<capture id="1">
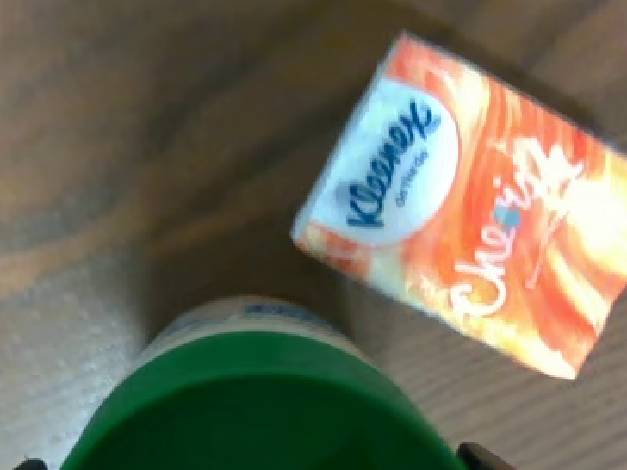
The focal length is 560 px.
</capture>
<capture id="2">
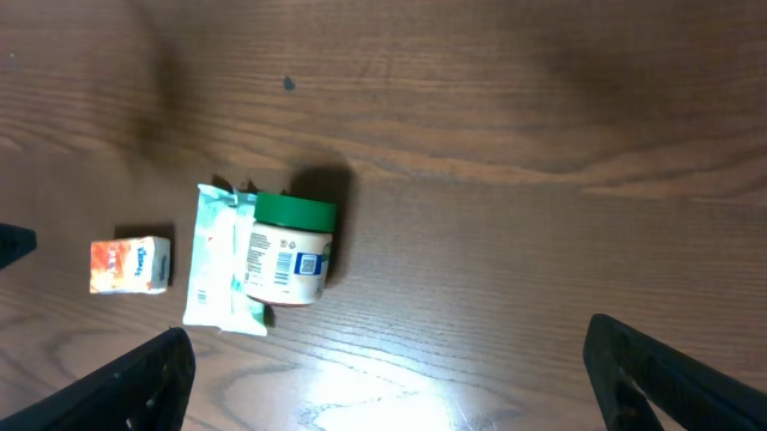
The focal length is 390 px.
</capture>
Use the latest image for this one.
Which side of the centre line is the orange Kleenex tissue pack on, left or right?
left
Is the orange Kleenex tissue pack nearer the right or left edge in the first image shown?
right
